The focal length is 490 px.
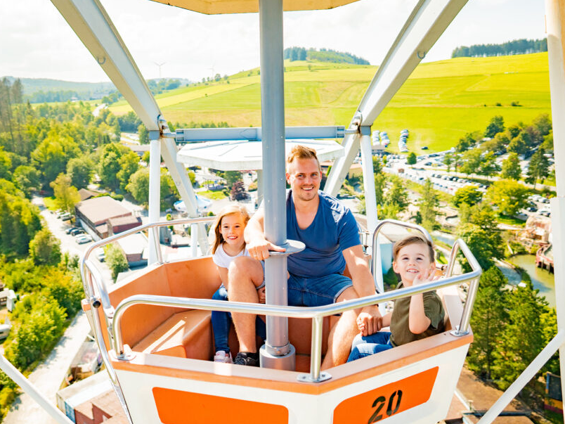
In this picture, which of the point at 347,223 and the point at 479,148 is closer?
the point at 347,223

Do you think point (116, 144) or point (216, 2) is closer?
point (216, 2)

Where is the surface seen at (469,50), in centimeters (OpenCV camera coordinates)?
(1962, -1689, 5178)

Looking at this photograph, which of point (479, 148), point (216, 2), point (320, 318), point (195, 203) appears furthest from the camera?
point (479, 148)

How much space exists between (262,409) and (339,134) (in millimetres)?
3634

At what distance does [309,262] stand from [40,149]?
57.0 meters

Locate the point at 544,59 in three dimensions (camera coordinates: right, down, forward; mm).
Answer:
(26682, -15569, 50635)

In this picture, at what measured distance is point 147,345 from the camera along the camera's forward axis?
258cm

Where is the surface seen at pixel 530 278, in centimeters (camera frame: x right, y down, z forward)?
(1885, 501, 3796)

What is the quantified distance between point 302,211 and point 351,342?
24.5 inches

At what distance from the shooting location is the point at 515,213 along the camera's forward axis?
4279 centimetres

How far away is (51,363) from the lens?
3128cm

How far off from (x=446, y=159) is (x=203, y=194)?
25213 mm

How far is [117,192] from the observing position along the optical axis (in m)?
55.8

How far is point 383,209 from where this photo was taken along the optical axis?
4669 cm

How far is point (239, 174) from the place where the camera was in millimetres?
46524

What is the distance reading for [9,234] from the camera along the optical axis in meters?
42.1

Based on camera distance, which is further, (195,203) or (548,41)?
(195,203)

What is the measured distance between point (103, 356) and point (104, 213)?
51599mm

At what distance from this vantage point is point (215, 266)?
311 centimetres

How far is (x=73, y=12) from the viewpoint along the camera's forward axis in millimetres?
3081

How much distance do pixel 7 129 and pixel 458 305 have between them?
183ft

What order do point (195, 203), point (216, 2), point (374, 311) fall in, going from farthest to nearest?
point (195, 203) → point (216, 2) → point (374, 311)
